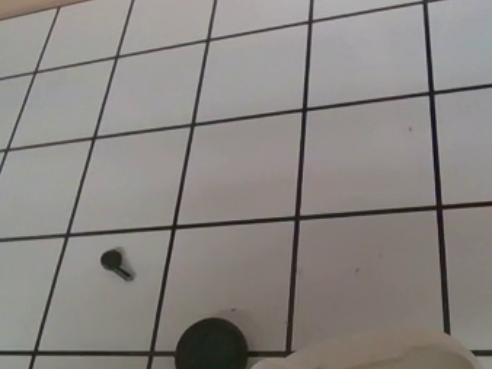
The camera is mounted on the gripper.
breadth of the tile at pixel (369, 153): 3.7in
